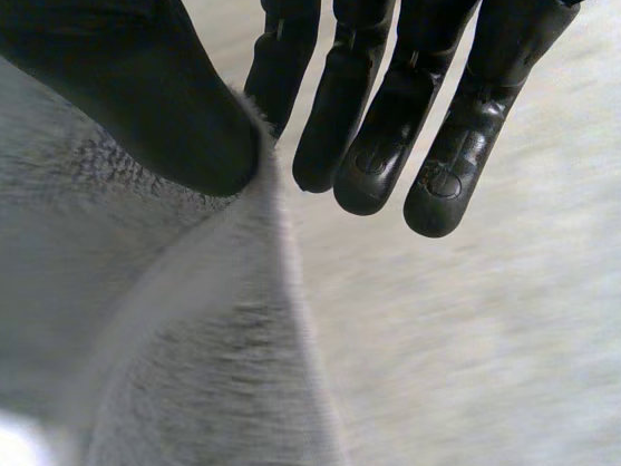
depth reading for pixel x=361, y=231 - 576 mm.
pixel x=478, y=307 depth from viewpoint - 589 mm.
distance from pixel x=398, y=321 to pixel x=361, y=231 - 126 mm.
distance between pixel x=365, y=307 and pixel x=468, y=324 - 142 mm.
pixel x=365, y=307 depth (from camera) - 570 mm.
